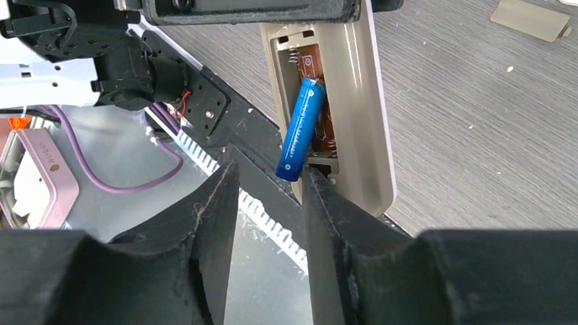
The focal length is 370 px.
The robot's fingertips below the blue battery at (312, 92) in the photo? yes
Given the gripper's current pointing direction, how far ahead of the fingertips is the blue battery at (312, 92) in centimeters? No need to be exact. about 2 cm
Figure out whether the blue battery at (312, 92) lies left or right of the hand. right
